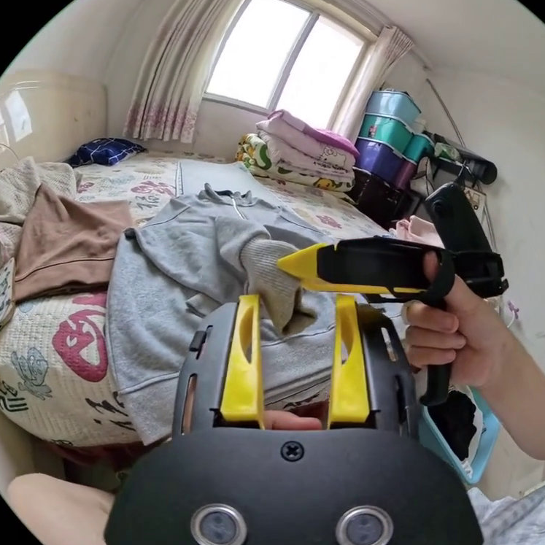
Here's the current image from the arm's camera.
Is the spot at x=318, y=152 farther from the camera than the spot at x=201, y=206, or is it the other way around?
The spot at x=318, y=152

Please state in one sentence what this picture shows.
The picture shows two black and yellow grippers, one held in a visible hand, near a grey sweatshirt laid out on a bed in a bedroom.

What's the depth of the spot at x=252, y=180 in this frame? Roughly is fine.
1.6 metres

Does the camera see the point at x=185, y=276 from a shorter distance than the spot at x=195, y=152?
Yes

depth from camera for the spot at x=257, y=117
Roughly is fine.
2.1 metres

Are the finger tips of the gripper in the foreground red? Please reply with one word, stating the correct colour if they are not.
Yellow

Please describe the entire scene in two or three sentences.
A grey sweatshirt and a brown garment lie on a bed with a floral cover, with folded bedding near a bright, curtained window and stacked storage containers to the right. In the foreground is a black gripper with yellow fingers, while a hand at the right holds a second, similar gripper close to a sleeve of the sweatshirt. A light blue container holding dark fabric is at the lower right.

